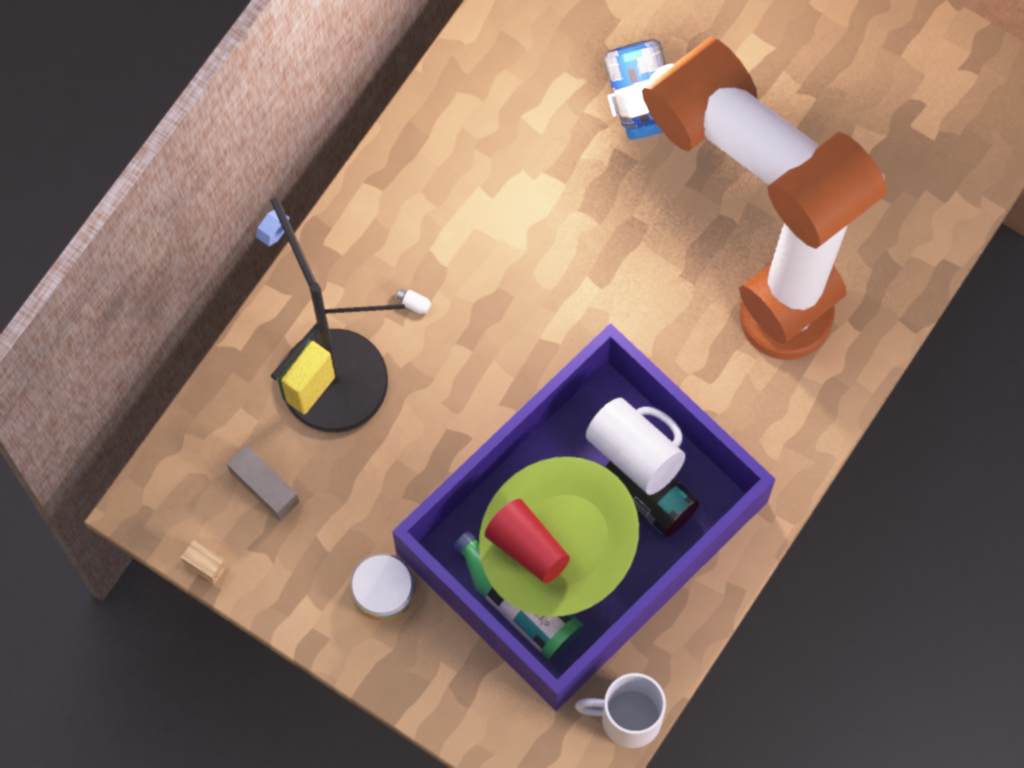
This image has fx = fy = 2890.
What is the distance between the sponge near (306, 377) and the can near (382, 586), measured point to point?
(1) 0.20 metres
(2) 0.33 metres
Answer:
2
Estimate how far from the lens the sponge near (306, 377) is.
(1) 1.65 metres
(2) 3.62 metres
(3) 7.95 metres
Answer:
2
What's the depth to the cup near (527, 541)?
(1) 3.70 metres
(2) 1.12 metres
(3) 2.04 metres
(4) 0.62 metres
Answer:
1
